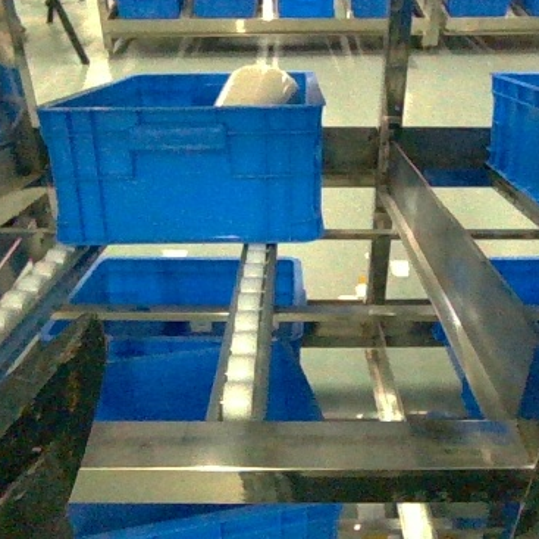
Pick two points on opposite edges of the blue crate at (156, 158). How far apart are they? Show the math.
Real size: about 30.0 cm
Endpoints: (52, 159), (321, 157)
Size in pixels = sqrt((321 - 52)^2 + (159 - 157)^2) = 269 px
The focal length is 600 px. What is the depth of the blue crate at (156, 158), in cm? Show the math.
Depth = focal length * real size / size in pixels = 600 * 30.0 / 269 = 66.9 cm
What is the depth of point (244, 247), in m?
0.726
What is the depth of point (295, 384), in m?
0.850
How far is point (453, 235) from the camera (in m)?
0.644
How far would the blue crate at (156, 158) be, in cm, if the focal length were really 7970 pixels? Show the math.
Depth = focal length * real size / size in pixels = 7970 * 30.0 / 269 = 888.8 cm
